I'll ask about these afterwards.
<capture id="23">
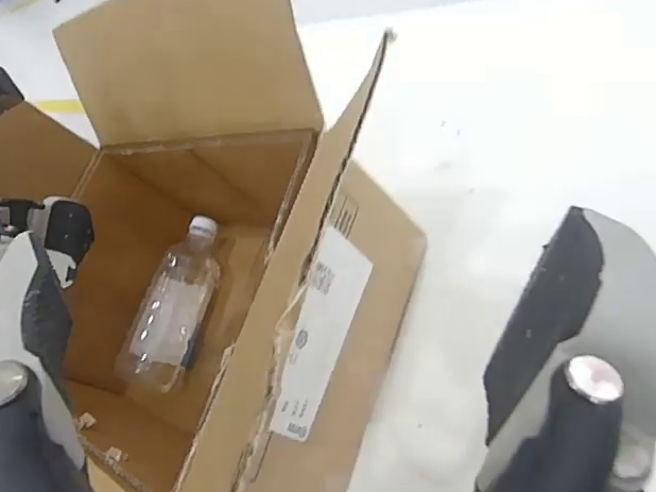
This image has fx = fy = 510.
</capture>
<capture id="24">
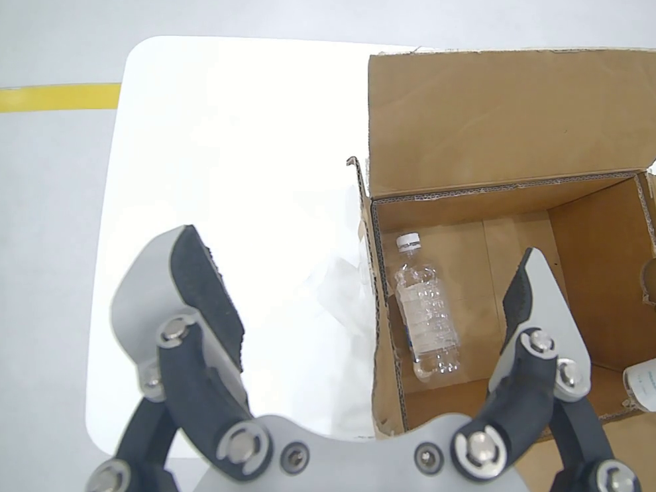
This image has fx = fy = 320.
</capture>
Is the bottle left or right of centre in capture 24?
Right.
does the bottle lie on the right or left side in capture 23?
Left.
